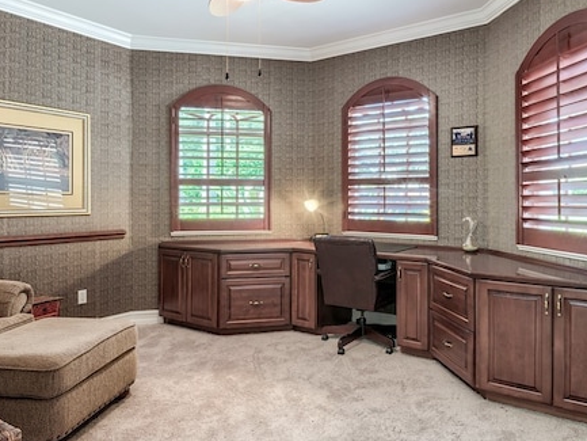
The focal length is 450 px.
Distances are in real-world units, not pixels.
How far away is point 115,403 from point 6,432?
5.15 feet

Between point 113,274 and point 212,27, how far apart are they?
2.52m

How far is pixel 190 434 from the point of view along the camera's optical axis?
2436 millimetres

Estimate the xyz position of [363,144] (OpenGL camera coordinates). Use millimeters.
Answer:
(708, 756, -4389)

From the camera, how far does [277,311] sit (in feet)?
13.8

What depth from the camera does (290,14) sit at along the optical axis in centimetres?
380

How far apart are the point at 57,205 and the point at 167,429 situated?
246 centimetres

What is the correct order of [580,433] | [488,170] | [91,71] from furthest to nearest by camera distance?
[91,71]
[488,170]
[580,433]

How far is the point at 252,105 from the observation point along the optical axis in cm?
470

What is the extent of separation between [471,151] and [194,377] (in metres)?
2.79

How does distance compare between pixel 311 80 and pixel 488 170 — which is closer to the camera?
pixel 488 170

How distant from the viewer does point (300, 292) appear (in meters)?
4.16

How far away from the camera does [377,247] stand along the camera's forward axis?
3967mm

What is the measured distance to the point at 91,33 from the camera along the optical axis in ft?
13.9

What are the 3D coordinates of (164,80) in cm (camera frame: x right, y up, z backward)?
(-128, 141, -461)

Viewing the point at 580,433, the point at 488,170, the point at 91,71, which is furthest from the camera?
the point at 91,71

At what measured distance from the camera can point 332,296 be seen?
12.1 feet

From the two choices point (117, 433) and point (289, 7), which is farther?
point (289, 7)

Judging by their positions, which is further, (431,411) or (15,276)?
(15,276)

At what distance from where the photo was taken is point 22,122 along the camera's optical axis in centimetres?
387

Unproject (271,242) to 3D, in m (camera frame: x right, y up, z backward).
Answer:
(-0.20, -0.21, -4.57)

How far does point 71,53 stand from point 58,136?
757 mm

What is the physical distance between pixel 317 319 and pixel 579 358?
220 centimetres
